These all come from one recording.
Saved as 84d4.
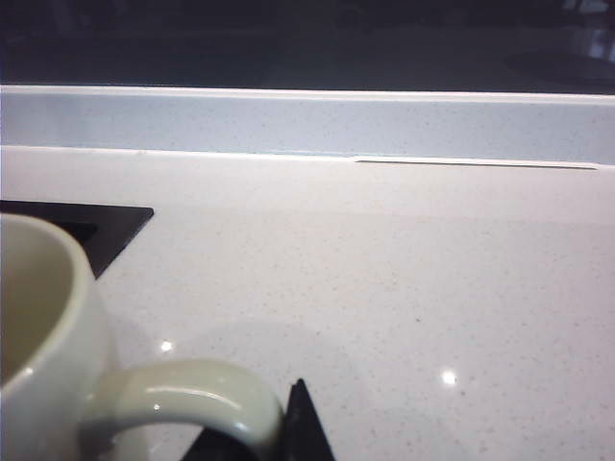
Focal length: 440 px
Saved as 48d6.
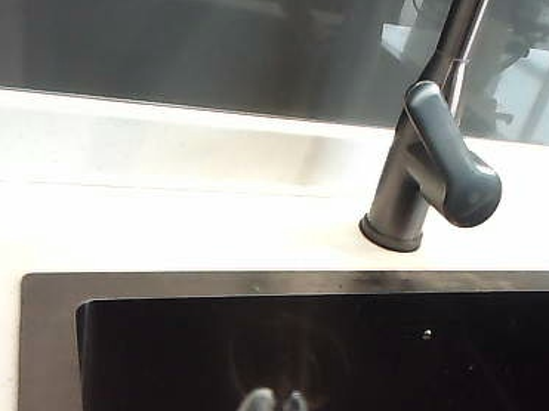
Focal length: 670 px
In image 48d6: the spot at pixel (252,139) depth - 49.4 centimeters
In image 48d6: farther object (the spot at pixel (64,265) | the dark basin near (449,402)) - The dark basin near (449,402)
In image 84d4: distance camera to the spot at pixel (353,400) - 17.1 centimeters
